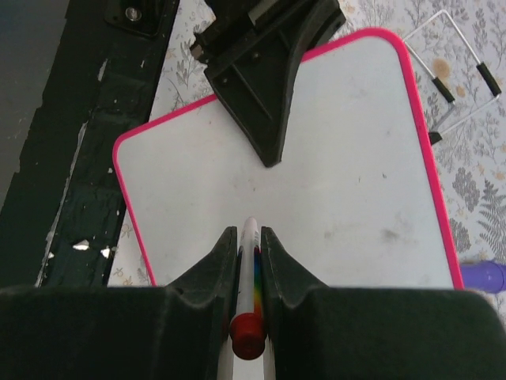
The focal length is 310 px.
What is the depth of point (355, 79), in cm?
20.7
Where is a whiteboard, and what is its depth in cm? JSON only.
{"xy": [352, 203], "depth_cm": 22.3}
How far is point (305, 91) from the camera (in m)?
0.221
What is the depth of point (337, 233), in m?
0.230
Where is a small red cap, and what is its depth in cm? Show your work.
Position in the image: (247, 326)
Endpoints: (244, 314), (251, 359)
Apparent size = √((251 − 244)² + (359 − 314)²) = 46 px
Real size ≈ 1.1 cm
Depth = focal length × real size / apparent size = 310 × 1.1 / 46 = 7.4 cm
